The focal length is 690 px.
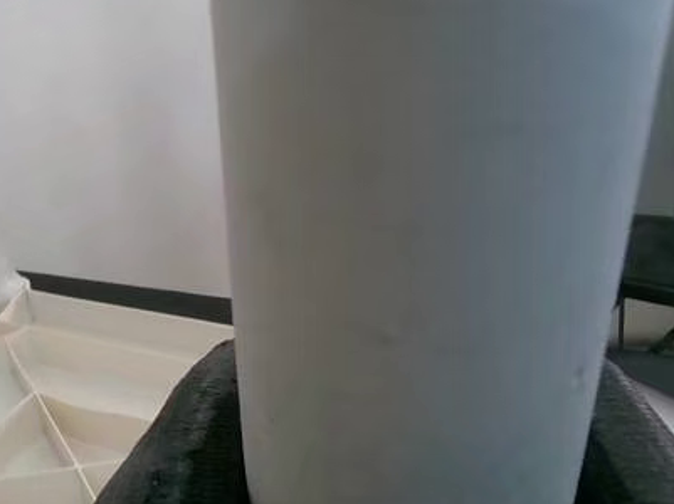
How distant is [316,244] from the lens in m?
0.055

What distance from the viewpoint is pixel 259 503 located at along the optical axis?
6.1cm

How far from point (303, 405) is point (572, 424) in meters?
0.022

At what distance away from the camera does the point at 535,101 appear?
0.177ft

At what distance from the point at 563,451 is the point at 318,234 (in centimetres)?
2.7

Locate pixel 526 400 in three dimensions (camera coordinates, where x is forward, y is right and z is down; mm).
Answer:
(53, 15, 12)

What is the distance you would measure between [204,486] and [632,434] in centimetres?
4.0

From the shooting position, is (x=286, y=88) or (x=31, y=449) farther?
(x=31, y=449)

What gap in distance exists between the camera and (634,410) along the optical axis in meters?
0.067

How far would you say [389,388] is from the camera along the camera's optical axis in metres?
0.052

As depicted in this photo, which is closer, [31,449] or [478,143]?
[478,143]

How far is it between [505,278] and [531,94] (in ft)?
0.047

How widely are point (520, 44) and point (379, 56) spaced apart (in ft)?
0.035

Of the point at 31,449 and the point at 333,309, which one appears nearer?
the point at 333,309

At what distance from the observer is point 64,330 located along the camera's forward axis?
0.564 meters

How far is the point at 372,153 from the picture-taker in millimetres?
55

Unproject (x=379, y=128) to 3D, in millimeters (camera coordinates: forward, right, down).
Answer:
(55, 3, -10)

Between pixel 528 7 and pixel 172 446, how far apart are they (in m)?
0.048

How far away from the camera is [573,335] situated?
54mm

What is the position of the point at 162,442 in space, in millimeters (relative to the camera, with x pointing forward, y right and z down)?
(65, -17, 18)

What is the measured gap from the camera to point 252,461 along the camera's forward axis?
0.199ft
